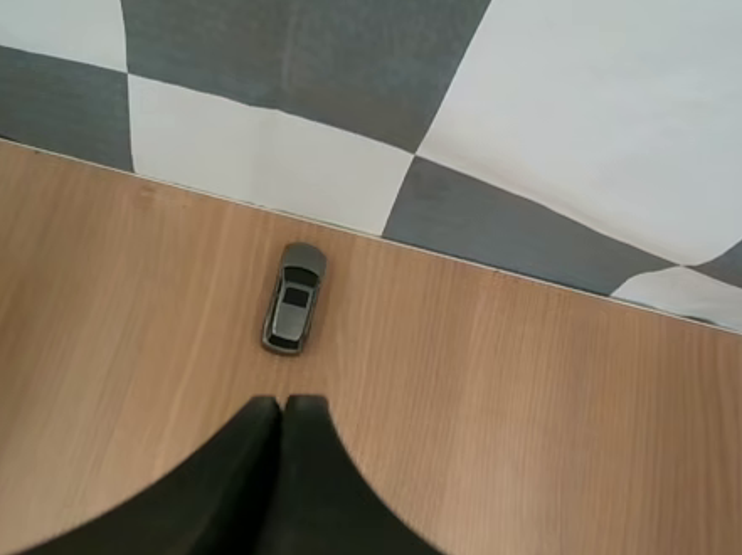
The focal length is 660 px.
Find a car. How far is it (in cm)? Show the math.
Location: (302, 268)
Edge pixels: (279, 353), (309, 244)
Span in pixels = sqrt((309 - 279)^2 + (353 - 244)^2) = 113 px
Real span ≈ 6.7 cm
Distance = focal length * real span / span in pixels = 660 * 6.7 / 113 = 39.1 cm
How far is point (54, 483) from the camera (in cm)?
34.4
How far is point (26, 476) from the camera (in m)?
0.343
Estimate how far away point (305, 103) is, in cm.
33.4
